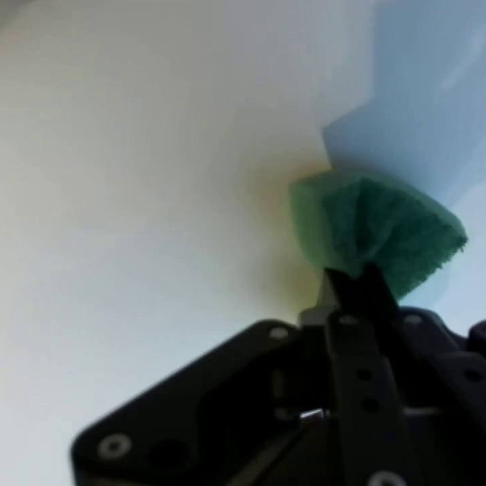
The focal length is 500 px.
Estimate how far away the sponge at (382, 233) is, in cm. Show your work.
True span ~ 5.8 cm
Opposite edges: (290, 197), (449, 260)
Apparent span = sqrt((449 - 290)**2 + (260 - 197)**2) = 171 px
Distance from the camera = focal length * true span / apparent span = 500 * 5.8 / 171 = 17.0 cm
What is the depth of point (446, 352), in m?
0.111
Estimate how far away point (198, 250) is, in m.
0.188
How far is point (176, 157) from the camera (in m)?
0.170
